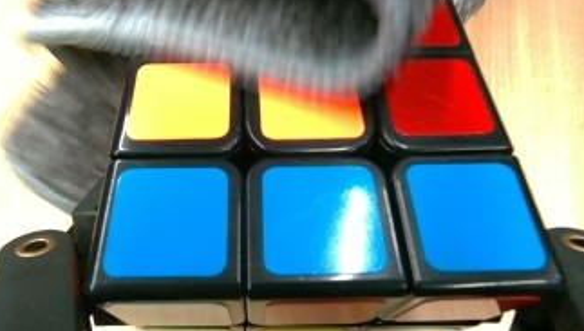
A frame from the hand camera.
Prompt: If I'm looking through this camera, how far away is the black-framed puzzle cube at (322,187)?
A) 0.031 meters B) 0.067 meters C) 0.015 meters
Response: B

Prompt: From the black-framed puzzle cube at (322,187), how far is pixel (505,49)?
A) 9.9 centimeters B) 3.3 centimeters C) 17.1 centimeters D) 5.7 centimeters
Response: C

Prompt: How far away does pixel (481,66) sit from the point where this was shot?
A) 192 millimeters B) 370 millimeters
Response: A

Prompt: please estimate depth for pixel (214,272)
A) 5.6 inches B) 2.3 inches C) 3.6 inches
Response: B

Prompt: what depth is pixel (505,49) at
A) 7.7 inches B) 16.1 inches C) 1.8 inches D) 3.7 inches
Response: A

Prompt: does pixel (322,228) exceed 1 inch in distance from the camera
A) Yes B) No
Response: A

